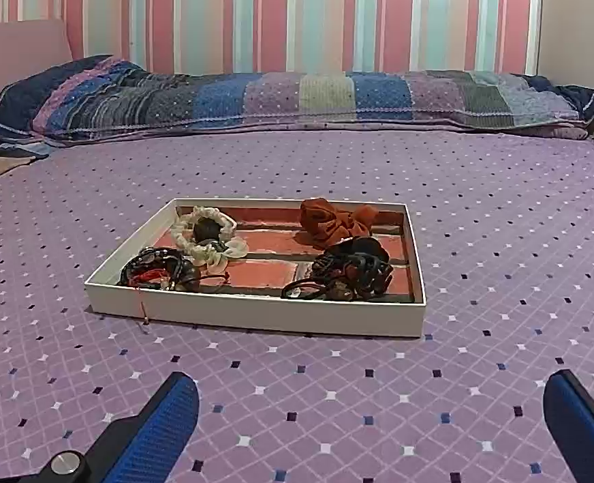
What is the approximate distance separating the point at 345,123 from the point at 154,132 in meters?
0.59

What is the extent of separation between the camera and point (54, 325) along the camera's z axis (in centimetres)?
38.0

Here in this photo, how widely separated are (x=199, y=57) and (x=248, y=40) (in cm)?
24.3

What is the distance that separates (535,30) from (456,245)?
5.297 ft

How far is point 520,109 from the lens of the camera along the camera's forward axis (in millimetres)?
1156

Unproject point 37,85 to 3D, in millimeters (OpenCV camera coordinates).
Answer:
(-1091, -631, 1404)

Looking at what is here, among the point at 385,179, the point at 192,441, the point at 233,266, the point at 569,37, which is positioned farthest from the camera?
the point at 569,37

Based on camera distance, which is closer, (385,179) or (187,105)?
(385,179)

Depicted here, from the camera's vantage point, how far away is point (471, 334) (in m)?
0.34

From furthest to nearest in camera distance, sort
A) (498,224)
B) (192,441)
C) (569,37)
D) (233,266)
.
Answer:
(569,37), (498,224), (233,266), (192,441)

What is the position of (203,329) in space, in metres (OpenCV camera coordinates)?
(-0.088, 0.079, 0.376)

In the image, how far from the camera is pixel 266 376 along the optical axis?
1.028 ft

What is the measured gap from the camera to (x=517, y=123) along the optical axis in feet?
3.72

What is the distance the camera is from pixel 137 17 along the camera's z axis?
1722 mm

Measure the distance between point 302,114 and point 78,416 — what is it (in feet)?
3.45

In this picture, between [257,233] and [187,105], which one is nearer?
[257,233]

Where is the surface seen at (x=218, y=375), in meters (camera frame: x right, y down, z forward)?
(-0.064, 0.103, 0.316)

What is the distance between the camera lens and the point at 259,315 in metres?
0.36

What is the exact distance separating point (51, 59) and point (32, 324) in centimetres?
184.9

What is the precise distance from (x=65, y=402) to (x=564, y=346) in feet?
1.38

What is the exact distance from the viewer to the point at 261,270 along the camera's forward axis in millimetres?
468

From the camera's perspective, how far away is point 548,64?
1.43 meters

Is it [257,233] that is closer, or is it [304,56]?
[257,233]
